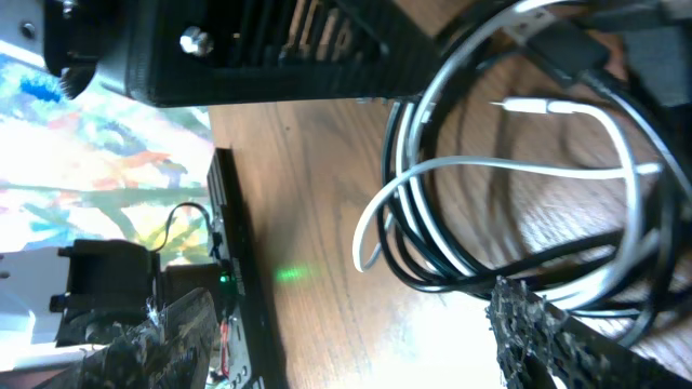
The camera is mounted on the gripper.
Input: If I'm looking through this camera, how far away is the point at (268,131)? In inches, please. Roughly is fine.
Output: about 15 in
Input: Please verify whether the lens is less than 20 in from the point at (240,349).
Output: yes
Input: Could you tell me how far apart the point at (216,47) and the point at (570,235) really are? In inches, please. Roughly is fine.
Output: about 5 in
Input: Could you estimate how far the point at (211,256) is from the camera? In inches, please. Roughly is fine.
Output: about 16 in
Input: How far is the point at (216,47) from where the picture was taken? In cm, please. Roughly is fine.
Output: about 9 cm
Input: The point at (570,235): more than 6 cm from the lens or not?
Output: yes
